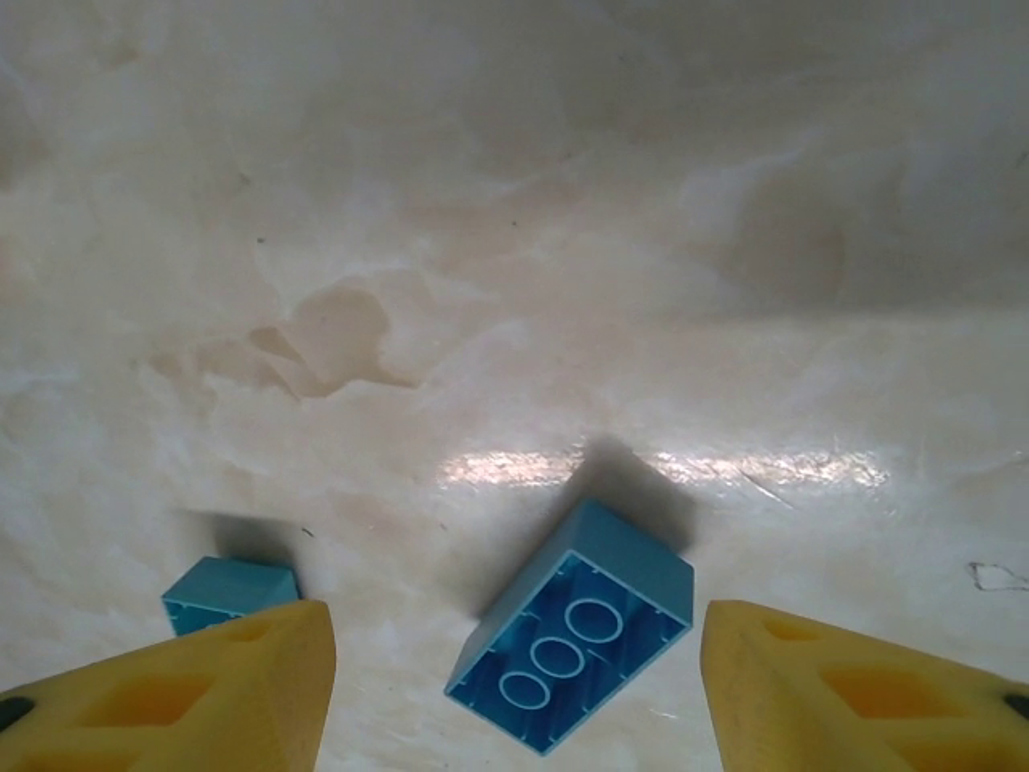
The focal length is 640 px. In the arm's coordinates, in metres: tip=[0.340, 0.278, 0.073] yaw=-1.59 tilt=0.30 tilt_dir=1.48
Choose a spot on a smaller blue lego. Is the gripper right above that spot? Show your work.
Smaller blue lego: at (230, 594)
Going straight down, the gripper lands at: (595, 438)
Offset right in the image ≈ -0.099 m
Offset up in the image ≈ -0.056 m
Image right, in the arm's axes = (cos(yaw), sin(yaw)) = (cos(-1.59), sin(-1.59)) = (-0.019, -1.000)
Image up, in the arm's axes = (-sin(yaw), cos(yaw)) = (1.000, -0.019)
Move = offset right × image right + offset up × image up = -0.099 × (-0.019, -1.000) + (-0.056) × (1.000, -0.019) = (-0.054, 0.100) m
Goal = tip + move = (0.340, 0.278) + (-0.054, 0.100) = (0.286, 0.378) m
Length of the move = √((-0.054)² + 0.100²) = 0.114 m
Lined up (within 0.02 m)? 0.114 ≥ 0.02, so no
